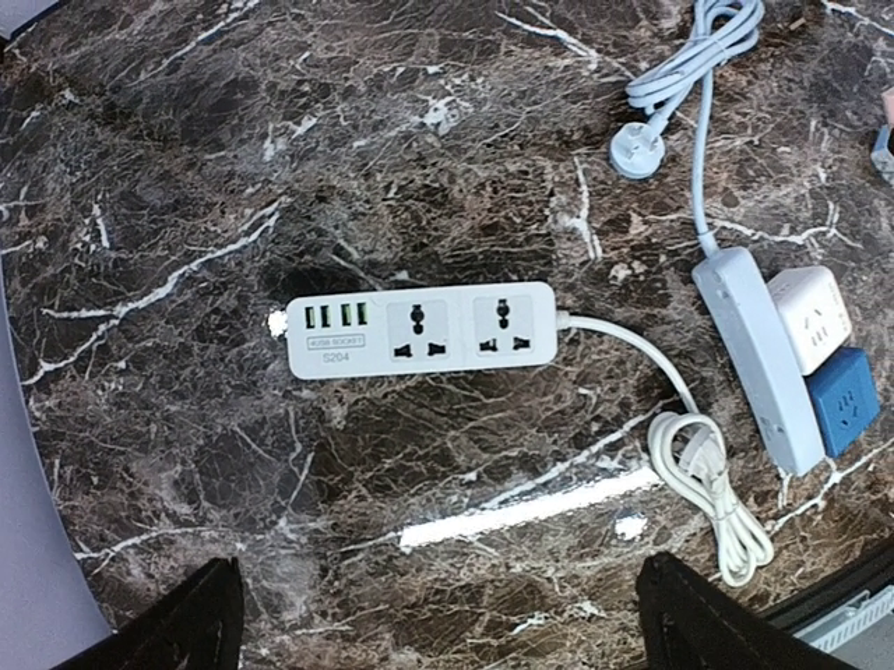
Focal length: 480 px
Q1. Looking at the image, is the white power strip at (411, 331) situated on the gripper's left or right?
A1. left

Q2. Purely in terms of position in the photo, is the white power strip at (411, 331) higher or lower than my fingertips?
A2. higher

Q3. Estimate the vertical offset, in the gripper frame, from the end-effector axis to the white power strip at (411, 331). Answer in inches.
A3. down: 0.9

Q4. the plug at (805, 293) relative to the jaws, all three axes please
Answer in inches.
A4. right: 9.4; up: 0.5; forward: 7.0

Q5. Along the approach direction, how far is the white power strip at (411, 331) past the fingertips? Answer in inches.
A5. 7.5

